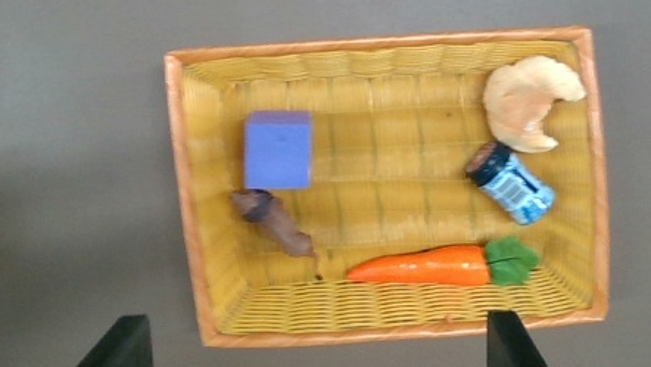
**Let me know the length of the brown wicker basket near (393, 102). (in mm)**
Around 397 mm, longest side.

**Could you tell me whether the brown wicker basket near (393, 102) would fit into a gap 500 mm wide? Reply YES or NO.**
YES

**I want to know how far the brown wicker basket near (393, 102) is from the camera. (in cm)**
It's 58.5 cm away.

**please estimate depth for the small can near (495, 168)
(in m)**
Approximately 0.551 m.

